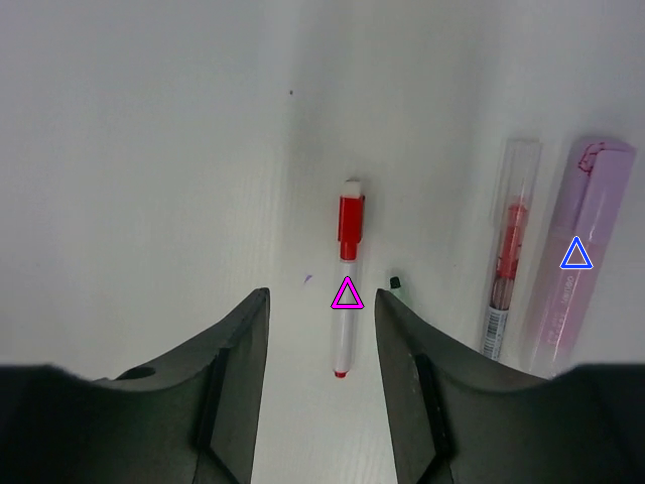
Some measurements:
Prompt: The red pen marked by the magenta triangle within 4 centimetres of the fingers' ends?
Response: No.

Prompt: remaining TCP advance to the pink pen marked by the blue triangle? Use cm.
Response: 3.2 centimetres.

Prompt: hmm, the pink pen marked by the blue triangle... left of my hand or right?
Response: Right.

